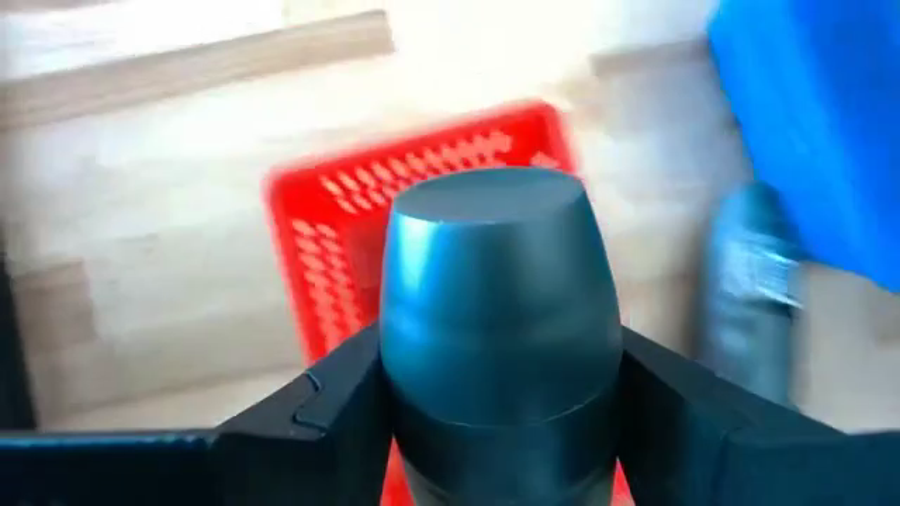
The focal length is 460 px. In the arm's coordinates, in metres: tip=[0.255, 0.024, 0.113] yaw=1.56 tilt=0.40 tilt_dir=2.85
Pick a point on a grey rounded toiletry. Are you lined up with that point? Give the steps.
Grey rounded toiletry: pixel (501, 281)
Where the gripper would land: (496, 336)
Error right in the image ≈ -0.008 m
Error up in the image ≈ 0.014 m
Image right, in the arm's axes = (cos(yaw), sin(yaw)) = (cos(1.56), sin(1.56)) = (0.011, 1.000)
Image up, in the arm's axes = (-sin(yaw), cos(yaw)) = (-1.000, 0.011)
Move = error right × image right + error up × image up = -0.008 × (0.011, 1.000) + 0.014 × (-1.000, 0.011) = (-0.014, -0.008) m
Target = tip + move = (0.255, 0.024) + (-0.014, -0.008) = (0.241, 0.016) m
Length of the move = √((-0.014)² + (-0.008)²) = 0.016 m
Lined up (within 0.02 m)? 0.016 < 0.02, so yes
